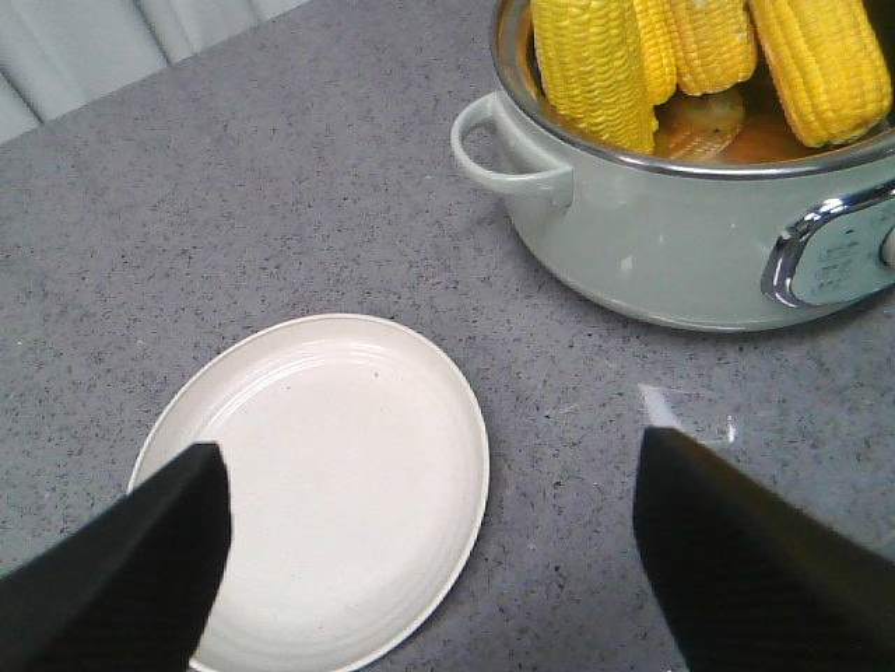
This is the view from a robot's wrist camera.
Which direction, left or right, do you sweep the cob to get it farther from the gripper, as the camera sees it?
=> right
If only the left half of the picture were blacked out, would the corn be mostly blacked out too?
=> no
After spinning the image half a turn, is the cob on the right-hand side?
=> no
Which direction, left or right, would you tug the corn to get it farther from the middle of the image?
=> right
